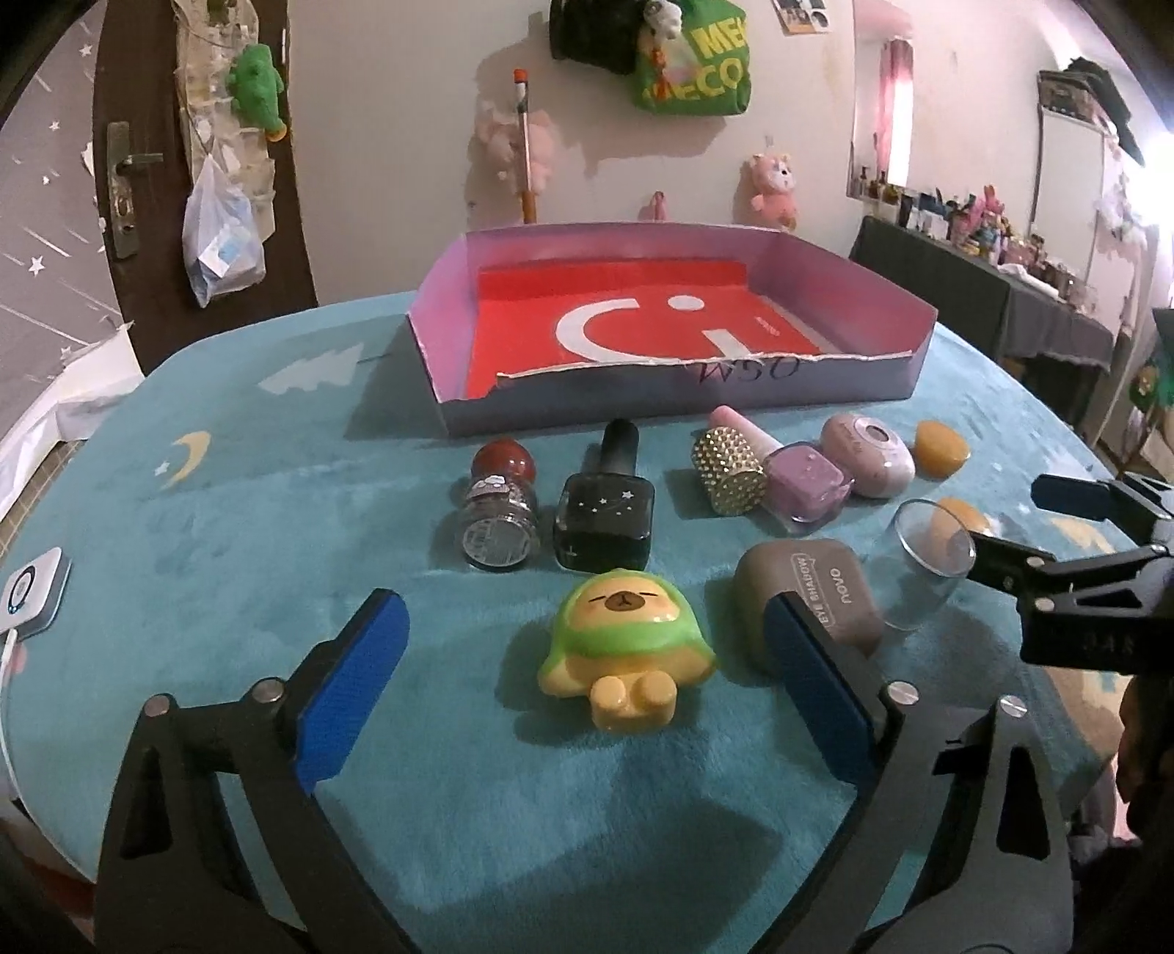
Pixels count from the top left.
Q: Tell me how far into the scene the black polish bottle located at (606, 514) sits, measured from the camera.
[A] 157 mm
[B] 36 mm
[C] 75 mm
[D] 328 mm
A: A
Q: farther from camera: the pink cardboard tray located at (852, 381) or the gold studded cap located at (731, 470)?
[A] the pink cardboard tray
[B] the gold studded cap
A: A
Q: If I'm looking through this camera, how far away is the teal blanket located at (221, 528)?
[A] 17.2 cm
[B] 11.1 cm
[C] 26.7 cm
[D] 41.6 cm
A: A
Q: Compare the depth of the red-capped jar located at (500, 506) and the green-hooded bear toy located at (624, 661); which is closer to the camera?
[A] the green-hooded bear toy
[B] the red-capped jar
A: A
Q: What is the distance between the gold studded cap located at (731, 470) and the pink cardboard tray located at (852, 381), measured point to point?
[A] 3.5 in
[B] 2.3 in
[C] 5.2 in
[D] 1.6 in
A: C
